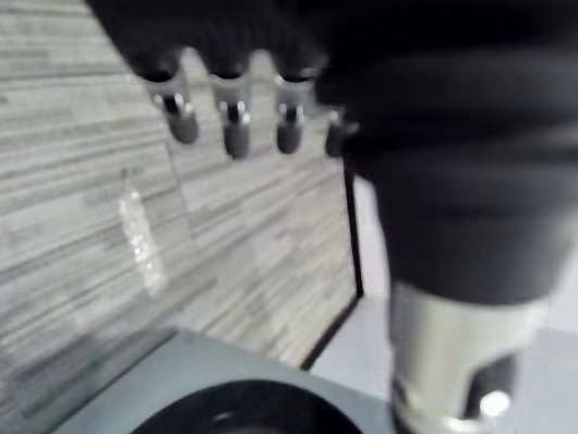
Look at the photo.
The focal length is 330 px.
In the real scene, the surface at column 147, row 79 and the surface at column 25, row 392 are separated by 705 mm, point to point.
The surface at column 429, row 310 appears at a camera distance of 68 mm.
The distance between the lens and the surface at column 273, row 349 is 1184 mm.
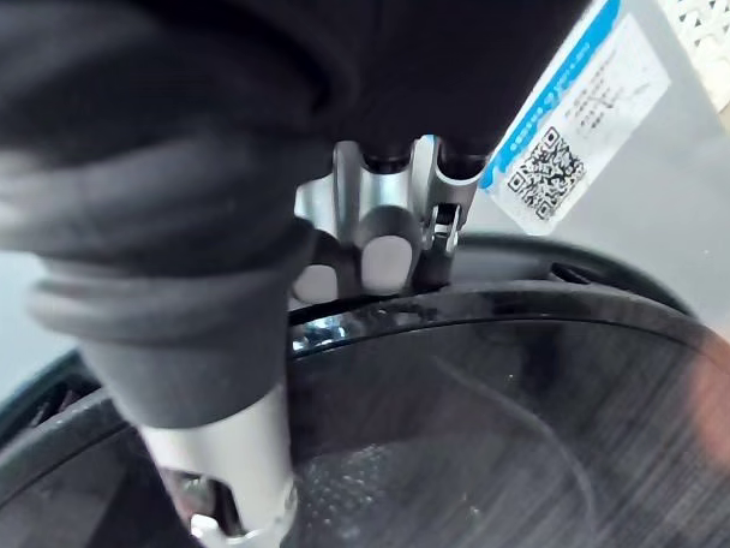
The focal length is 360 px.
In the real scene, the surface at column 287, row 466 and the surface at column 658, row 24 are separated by 233 mm, point to point.
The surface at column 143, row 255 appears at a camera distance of 49 mm.
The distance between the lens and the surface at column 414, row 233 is 97 mm.
